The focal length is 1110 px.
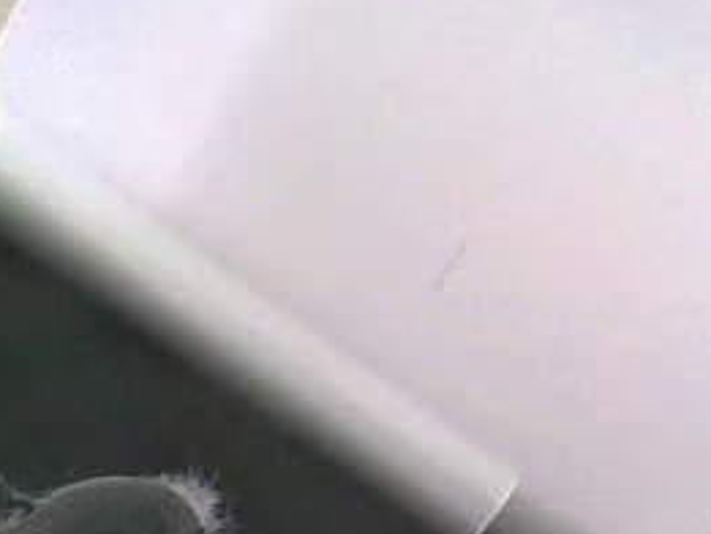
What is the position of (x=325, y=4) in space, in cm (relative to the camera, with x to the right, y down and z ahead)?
(-1.4, -13.3, 58.9)

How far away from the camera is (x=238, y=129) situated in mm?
620

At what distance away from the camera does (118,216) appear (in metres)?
0.64

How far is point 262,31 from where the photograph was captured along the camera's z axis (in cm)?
59.8

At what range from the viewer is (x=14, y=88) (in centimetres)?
62.7

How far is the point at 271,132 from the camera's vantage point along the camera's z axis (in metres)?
0.62

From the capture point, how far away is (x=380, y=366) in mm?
645

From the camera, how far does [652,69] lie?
0.56m

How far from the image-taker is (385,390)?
25.43 inches

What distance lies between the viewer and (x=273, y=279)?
643 mm
